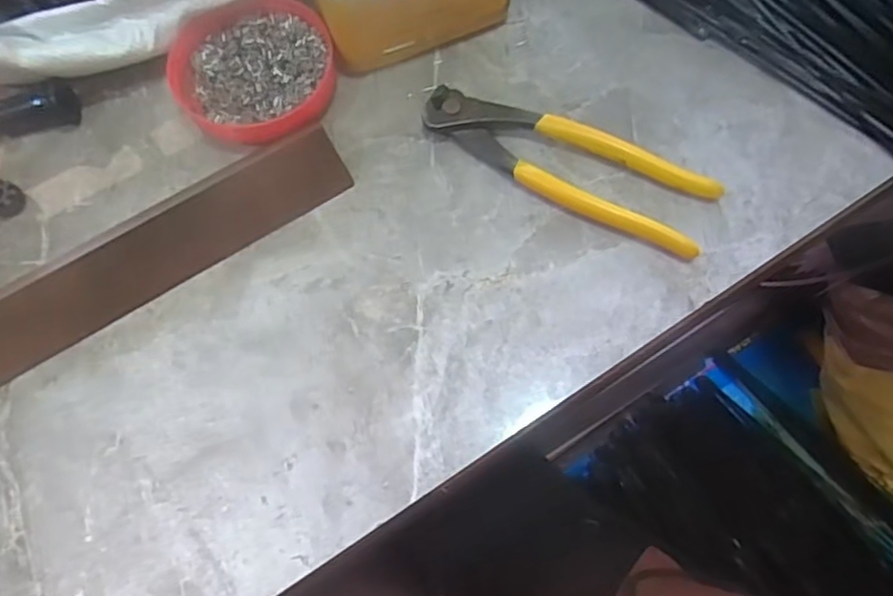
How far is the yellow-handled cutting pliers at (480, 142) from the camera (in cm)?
35.6
